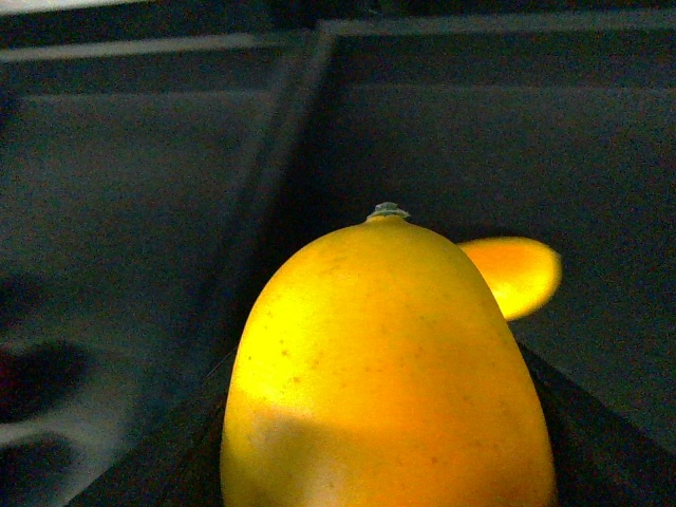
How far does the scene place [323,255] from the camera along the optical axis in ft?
0.254

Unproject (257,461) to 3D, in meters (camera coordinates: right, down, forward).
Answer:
(-0.013, 0.032, 0.065)

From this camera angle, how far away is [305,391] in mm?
67

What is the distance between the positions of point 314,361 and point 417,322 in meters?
0.018

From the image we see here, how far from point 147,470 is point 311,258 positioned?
4.3 cm

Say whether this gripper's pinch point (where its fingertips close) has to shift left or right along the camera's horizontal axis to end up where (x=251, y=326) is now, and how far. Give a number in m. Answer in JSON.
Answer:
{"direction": "left", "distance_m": 0.024}

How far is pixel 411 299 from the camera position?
70 millimetres

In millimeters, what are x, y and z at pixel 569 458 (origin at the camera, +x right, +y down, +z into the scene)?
(38, 33, 69)

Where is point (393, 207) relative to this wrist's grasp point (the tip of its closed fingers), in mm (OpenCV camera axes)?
(6, -35, 3)

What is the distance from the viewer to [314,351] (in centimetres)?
6.9

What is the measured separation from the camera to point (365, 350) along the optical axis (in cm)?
6.6

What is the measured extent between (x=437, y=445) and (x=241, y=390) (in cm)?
3.3

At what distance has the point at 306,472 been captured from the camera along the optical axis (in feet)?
0.206

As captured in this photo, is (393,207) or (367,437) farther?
(393,207)

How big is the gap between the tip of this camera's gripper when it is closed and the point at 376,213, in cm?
3.3

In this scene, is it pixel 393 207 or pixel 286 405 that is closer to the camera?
pixel 286 405

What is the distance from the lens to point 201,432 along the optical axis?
0.068m

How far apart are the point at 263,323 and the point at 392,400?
0.027 metres

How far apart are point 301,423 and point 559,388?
0.046 metres

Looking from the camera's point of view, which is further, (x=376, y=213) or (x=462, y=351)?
(x=376, y=213)

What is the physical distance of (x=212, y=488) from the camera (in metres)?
0.072

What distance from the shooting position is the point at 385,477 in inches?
2.38

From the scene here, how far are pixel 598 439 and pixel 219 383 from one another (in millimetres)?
63

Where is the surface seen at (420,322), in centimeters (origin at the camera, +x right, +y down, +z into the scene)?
(1.3, 1.0, 6.9)
